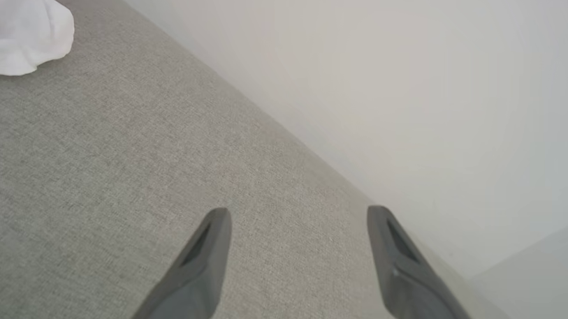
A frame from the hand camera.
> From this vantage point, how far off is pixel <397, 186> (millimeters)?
Looks like 659 mm.
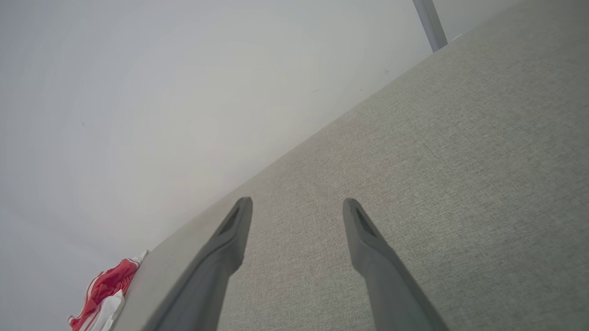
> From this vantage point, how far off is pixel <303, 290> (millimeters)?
Looks like 208 mm.
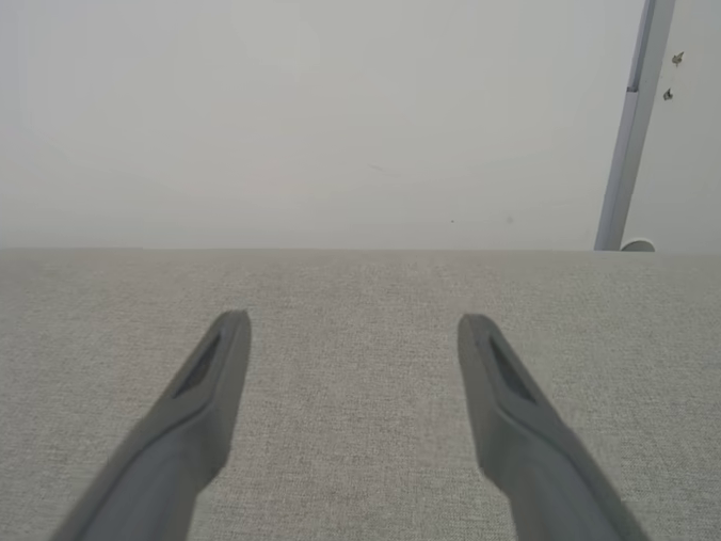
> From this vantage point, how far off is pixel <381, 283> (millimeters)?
Looks like 389 mm.
